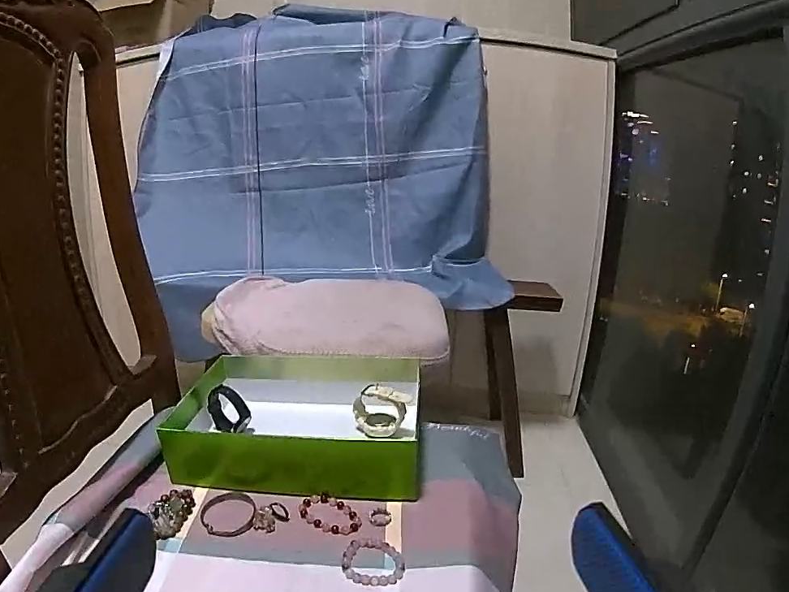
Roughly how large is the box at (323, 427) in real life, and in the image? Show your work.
Physical size ≈ 30.6 cm
Edges: (162, 422), (418, 430)
Size in pixels = sqrt((418 - 162)^2 + (430 - 422)^2) = 256 px
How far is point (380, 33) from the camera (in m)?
1.091
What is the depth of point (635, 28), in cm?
90.0
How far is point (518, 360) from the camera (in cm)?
145.2
